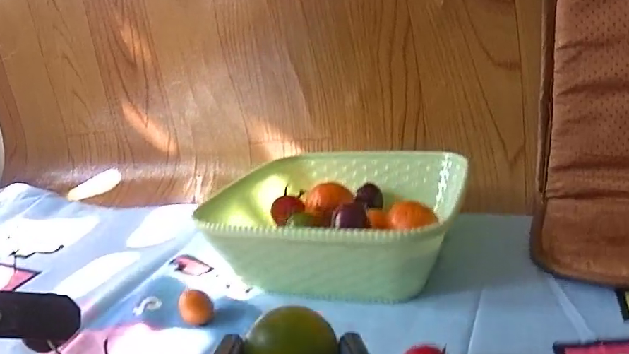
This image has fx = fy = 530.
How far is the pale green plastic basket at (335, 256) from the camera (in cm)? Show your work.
Physical size ≈ 15.4 cm
Opposite edges: (197, 227), (451, 227)
Apparent size = 451 − 197 = 254 px
Distance = focal length × physical size / apparent size = 530 × 15.4 / 254 = 32.1 cm
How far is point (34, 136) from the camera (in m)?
0.664
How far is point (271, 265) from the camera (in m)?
0.328
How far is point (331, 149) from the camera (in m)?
0.501
